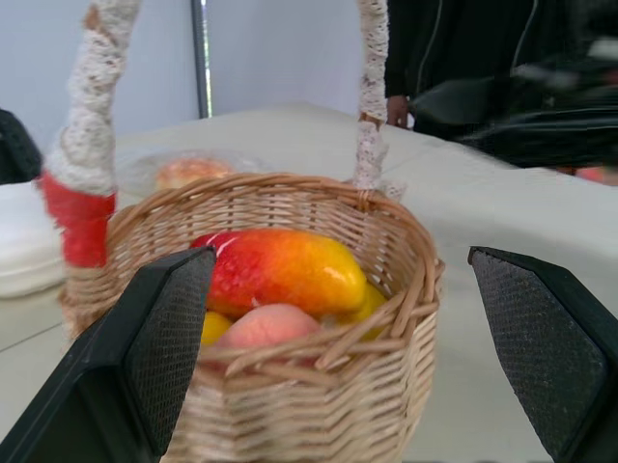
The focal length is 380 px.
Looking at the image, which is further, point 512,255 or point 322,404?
point 322,404

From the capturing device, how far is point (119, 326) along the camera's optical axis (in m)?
0.063

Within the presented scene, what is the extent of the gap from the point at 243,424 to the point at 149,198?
0.169m

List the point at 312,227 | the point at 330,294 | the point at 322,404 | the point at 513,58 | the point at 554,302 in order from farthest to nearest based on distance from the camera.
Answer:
1. the point at 513,58
2. the point at 312,227
3. the point at 330,294
4. the point at 322,404
5. the point at 554,302

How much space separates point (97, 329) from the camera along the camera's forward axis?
0.209ft

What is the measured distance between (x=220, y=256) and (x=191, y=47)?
0.894 metres

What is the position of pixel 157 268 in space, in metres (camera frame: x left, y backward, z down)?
(0.031, -0.078, 0.007)

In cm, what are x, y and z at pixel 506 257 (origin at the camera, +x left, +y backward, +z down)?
(-4.5, -8.6, 0.6)

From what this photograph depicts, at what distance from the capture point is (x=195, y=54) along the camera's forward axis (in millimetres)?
952

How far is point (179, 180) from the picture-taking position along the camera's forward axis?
1.487 feet

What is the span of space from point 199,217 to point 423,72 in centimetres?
76.6

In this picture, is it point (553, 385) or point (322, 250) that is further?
point (322, 250)

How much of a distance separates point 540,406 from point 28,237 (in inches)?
13.64

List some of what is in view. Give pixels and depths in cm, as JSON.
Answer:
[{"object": "mango", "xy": [280, 269], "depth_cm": 21.1}]

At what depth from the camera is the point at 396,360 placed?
152mm

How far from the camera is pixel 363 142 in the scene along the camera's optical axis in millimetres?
253

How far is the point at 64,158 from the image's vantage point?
0.125 metres

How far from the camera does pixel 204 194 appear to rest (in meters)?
0.283
